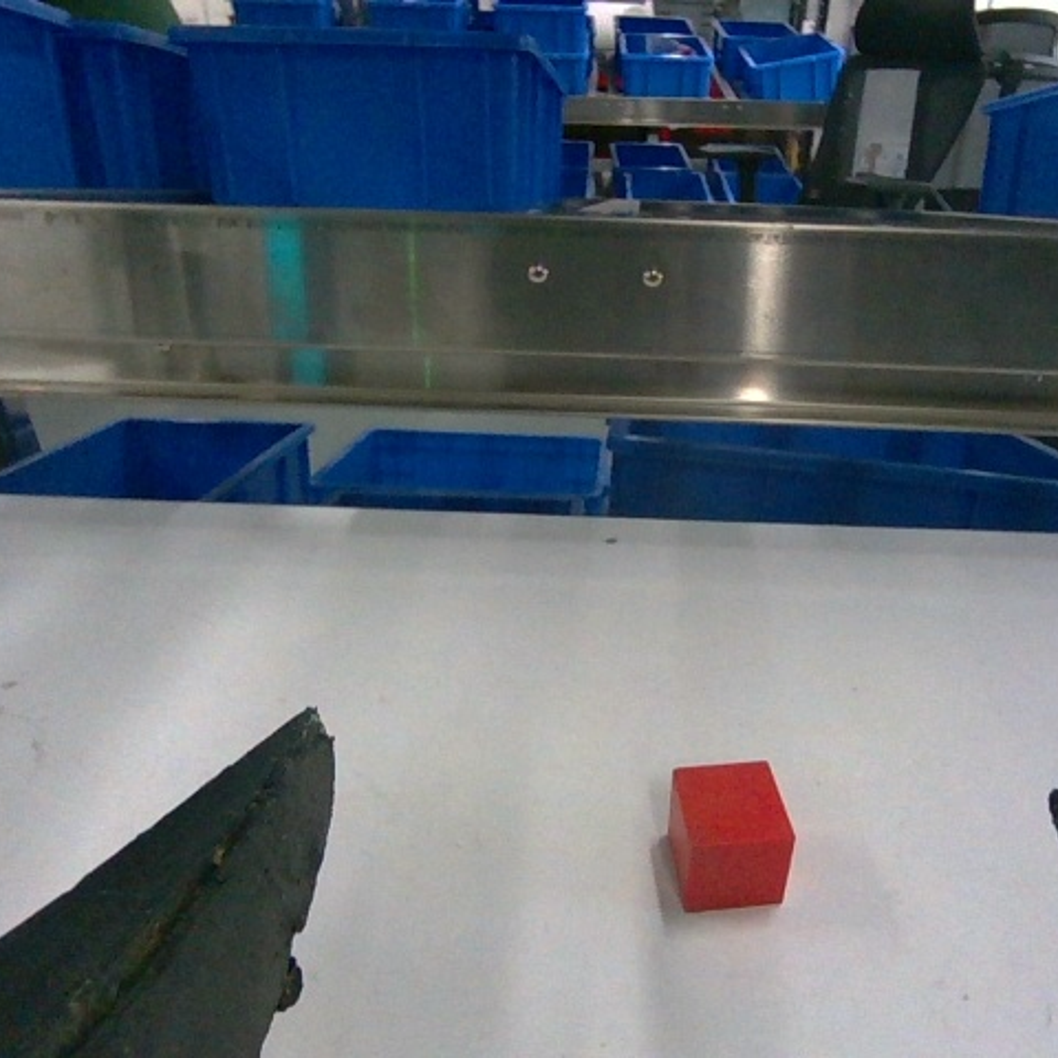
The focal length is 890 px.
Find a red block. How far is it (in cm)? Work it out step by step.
Location: (728, 825)
Edge pixels: (724, 765), (738, 906)
Apparent size = sqrt((738 - 724)**2 + (906 - 765)**2) = 142 px
Actual size ~ 4.7 cm
Depth = focal length * actual size / apparent size = 890 * 4.7 / 142 = 29.5 cm
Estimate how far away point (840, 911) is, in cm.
30.6
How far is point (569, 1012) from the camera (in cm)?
27.5
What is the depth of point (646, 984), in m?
0.283
